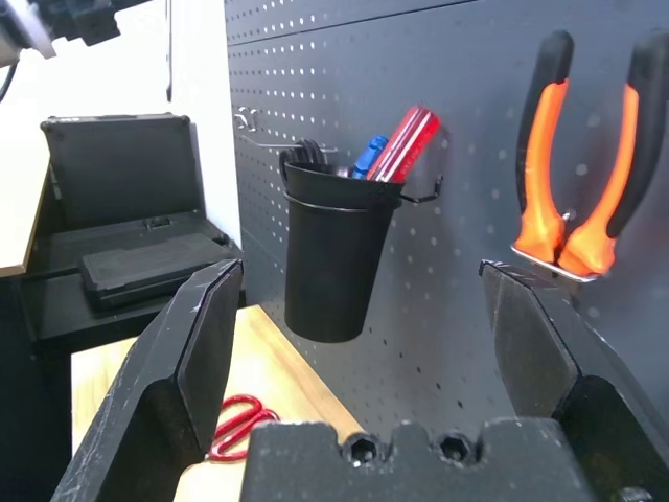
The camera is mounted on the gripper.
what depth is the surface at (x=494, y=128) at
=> 25.7 centimeters
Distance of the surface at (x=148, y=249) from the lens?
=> 108.9 centimeters
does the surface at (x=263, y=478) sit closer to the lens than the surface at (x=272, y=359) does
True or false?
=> True
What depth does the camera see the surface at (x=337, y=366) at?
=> 50.1 centimeters
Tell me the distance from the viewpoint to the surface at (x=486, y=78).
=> 25.6 centimeters
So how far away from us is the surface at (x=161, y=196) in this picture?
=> 153.0 centimeters
